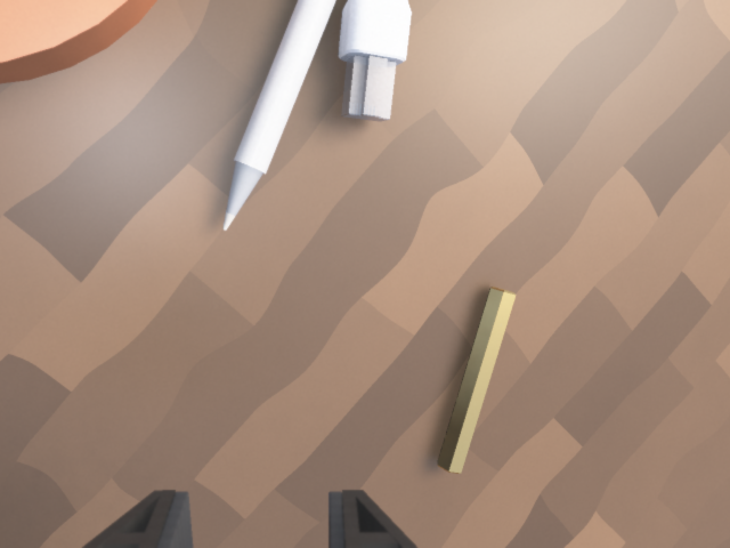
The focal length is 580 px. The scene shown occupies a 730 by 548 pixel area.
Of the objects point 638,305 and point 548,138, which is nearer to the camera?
point 548,138

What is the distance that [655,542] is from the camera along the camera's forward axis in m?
0.229

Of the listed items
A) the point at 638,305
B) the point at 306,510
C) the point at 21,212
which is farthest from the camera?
the point at 638,305

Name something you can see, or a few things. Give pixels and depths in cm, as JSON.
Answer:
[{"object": "plug", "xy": [372, 55], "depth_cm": 15.0}]

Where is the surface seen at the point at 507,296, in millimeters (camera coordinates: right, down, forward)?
(43, 7, 181)

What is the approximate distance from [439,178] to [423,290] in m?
0.034

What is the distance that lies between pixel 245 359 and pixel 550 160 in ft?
0.366

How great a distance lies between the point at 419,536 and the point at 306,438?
54 mm

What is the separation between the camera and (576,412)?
0.207 metres

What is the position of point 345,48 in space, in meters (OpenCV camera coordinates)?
(-0.005, -0.058, 0.150)

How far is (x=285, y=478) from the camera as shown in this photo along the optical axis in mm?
174

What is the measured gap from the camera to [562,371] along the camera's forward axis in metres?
0.202

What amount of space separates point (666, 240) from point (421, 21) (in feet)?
0.371

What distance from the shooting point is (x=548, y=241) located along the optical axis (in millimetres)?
192

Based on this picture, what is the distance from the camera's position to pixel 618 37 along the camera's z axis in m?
0.188

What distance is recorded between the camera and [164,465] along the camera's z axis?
0.161 meters

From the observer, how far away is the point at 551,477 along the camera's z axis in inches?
8.18
